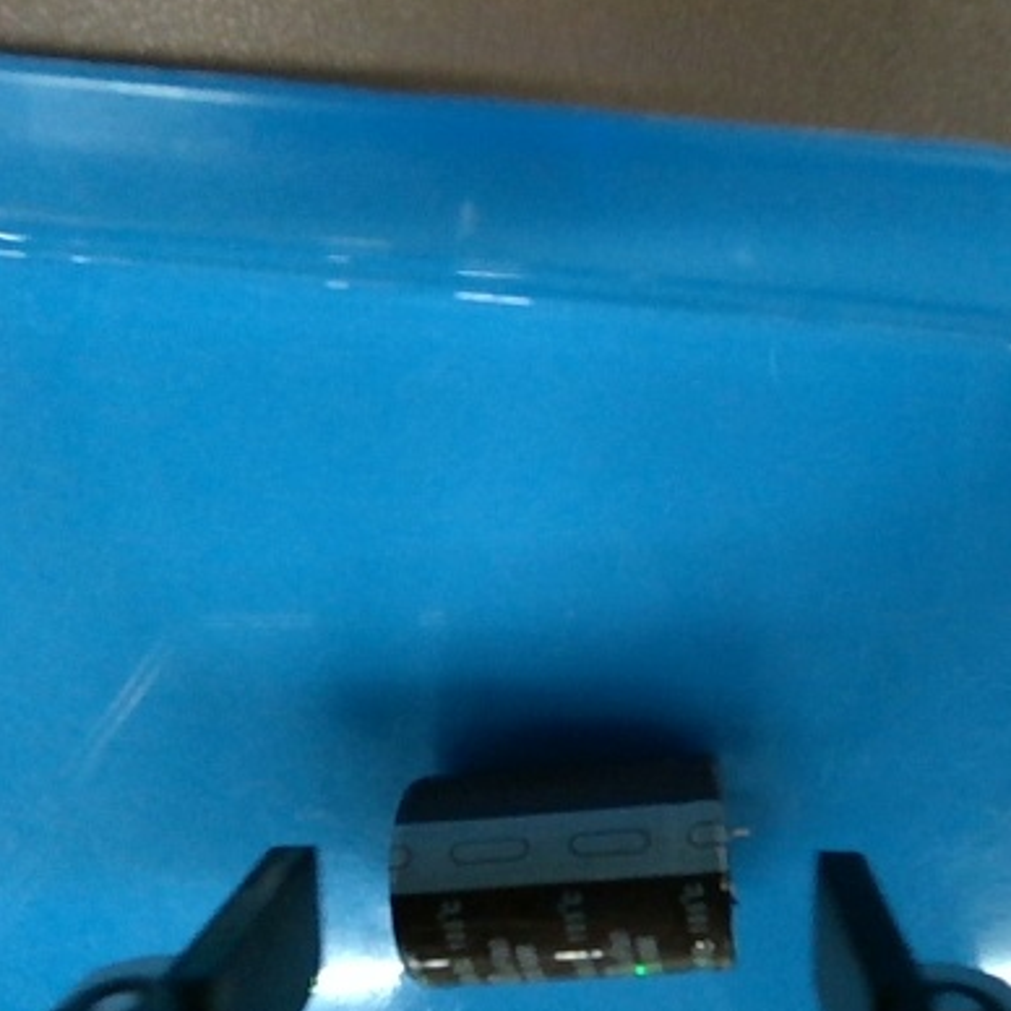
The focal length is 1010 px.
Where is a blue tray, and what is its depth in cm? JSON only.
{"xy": [571, 426], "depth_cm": 13.1}
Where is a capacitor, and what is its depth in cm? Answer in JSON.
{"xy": [566, 884], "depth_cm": 13.4}
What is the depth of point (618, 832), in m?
0.14
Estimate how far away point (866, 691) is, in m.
0.15
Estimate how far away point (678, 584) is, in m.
0.14
